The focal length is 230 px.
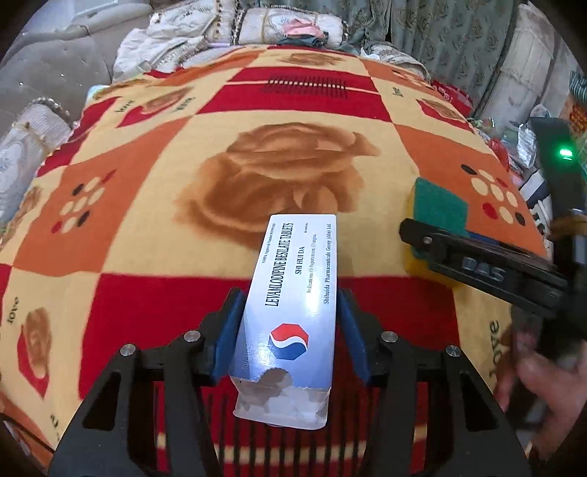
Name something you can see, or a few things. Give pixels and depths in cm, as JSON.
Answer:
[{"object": "blanket", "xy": [146, 190], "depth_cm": 20.0}, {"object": "flat cardboard tablet box", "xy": [294, 311], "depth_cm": 10.4}]

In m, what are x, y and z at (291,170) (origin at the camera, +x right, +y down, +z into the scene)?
(0.001, -0.069, 0.218)

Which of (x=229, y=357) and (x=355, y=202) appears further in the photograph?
(x=355, y=202)

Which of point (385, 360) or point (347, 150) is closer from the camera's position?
point (385, 360)

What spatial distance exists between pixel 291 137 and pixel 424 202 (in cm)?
16.6

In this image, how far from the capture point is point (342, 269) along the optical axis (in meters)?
0.167

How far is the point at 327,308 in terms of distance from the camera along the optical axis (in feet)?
0.342

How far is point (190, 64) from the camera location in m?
0.798

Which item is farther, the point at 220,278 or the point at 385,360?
the point at 220,278

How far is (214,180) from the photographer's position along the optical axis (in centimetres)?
20.7

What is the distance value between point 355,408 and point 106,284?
0.217 metres

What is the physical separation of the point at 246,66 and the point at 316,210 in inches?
18.66

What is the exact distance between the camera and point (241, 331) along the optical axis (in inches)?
3.91

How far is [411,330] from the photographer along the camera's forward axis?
143mm

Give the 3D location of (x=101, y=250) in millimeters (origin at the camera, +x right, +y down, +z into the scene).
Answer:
(-183, 10, 163)

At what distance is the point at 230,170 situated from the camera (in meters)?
0.214

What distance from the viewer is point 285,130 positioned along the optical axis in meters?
0.258

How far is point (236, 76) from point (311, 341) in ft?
1.633
